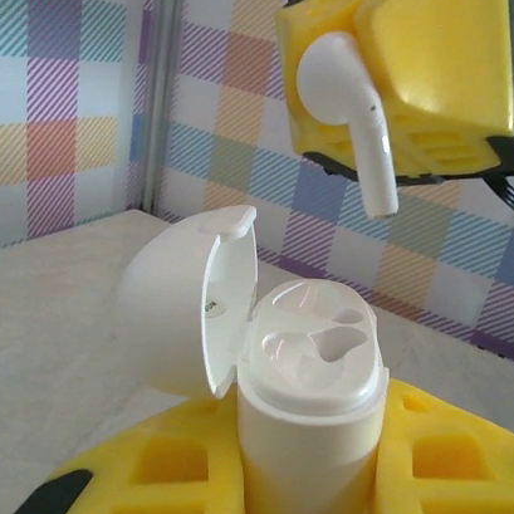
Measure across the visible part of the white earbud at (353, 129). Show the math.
Actual size ≈ 3.3 cm
Edge pixels: (314, 40), (391, 215)
Apparent size = √((391 - 314)² + (215 - 40)²) = 191 px
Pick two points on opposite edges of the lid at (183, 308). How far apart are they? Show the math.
Actual size ≈ 2.7 cm
Edge pixels: (174, 392), (194, 216)
Apparent size = √((194 - 174)² + (392 - 216)²) = 177 px
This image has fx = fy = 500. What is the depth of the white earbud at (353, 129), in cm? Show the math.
Depth = focal length · actual size / apparent size = 500 · 3.3 / 191 = 8.6 cm
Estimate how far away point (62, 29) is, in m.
0.693
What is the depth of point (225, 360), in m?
0.078
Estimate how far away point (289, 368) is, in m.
0.065
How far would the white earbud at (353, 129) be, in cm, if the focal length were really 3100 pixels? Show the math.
Depth = focal length · actual size / apparent size = 3100 · 3.3 / 191 = 53.6 cm
